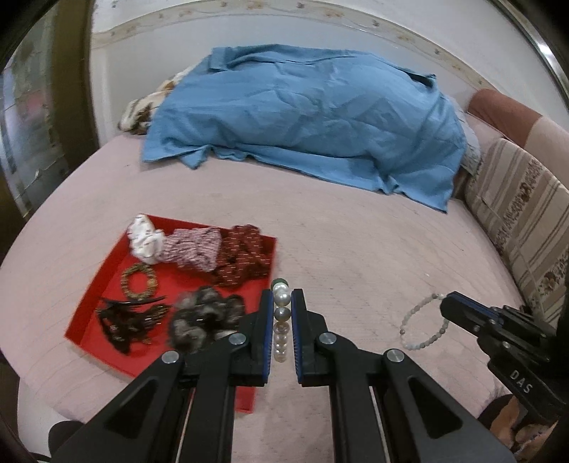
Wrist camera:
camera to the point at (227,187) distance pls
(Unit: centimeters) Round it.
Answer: approx. 45 cm
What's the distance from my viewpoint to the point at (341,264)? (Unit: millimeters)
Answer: approx. 344 mm
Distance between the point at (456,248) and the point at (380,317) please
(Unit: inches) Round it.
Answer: approx. 13 in
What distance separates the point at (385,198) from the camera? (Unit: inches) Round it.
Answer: approx. 20 in
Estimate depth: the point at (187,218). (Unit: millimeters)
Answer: approx. 363 mm
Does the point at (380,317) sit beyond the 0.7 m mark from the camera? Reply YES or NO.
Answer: NO
